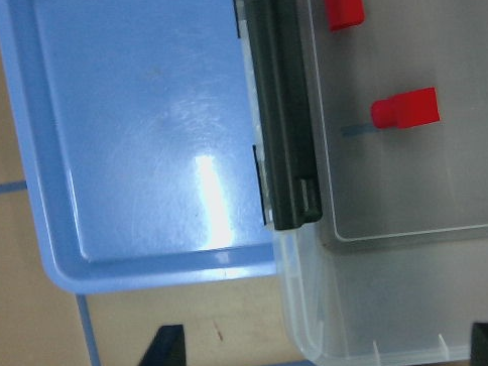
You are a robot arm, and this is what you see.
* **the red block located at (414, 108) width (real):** 3 centimetres.
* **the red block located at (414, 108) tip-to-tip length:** 6 centimetres.
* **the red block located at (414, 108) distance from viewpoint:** 42 centimetres.
